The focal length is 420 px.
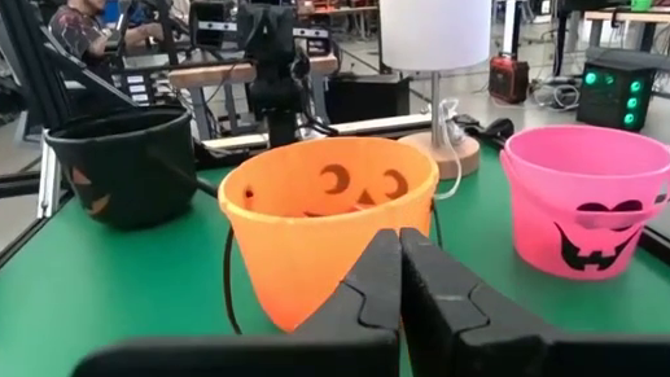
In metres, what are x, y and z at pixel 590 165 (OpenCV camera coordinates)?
(0.280, -0.025, 0.446)

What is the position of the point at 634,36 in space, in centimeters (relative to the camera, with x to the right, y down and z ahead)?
(252.8, -128.0, 339.4)

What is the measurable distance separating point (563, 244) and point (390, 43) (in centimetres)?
35.1

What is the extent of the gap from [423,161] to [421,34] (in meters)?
0.267

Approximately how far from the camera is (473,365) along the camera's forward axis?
5.8 centimetres

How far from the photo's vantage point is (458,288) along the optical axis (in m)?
0.074

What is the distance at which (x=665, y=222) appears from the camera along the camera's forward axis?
191.3cm

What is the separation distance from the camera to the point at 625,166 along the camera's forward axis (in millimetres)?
419

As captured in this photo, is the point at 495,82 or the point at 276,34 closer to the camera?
the point at 276,34

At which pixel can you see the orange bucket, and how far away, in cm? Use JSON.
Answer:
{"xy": [325, 231], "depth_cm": 27.1}

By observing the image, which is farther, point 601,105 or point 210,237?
point 601,105

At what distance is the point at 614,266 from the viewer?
0.385 m

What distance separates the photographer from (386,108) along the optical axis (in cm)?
270.0

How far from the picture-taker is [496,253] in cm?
44.7

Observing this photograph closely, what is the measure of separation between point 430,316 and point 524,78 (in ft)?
13.903

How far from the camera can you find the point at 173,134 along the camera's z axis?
0.539 meters

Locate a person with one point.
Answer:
(84, 16)

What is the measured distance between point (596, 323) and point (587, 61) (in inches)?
138.02

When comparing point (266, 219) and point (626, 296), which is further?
point (626, 296)
